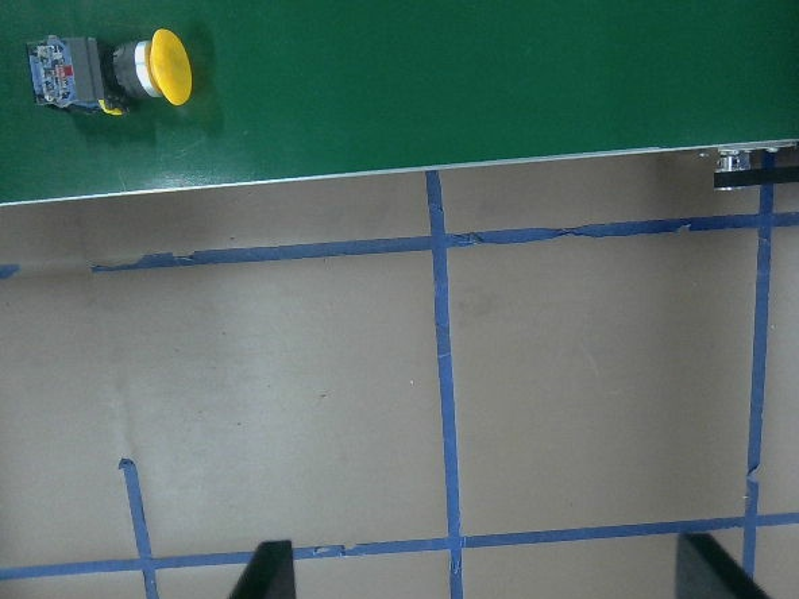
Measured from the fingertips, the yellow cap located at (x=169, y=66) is 31 centimeters away.
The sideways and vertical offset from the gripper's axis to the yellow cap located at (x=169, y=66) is 16 centimeters left and 18 centimeters up.
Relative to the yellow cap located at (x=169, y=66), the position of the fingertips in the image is lower.
